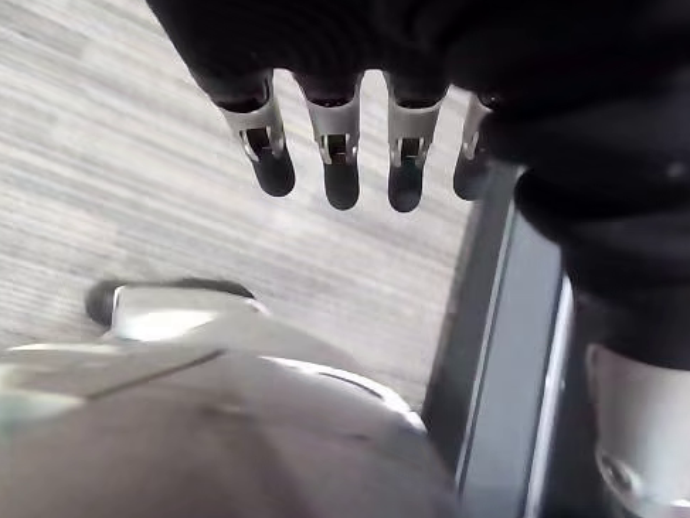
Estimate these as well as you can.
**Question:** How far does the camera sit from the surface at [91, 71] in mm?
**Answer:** 564 millimeters

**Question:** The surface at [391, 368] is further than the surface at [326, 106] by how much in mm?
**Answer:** 479 millimeters

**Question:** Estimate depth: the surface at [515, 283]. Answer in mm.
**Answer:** 580 millimeters

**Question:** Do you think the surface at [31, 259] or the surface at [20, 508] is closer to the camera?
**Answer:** The surface at [20, 508]

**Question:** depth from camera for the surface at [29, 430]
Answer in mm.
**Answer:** 134 millimeters

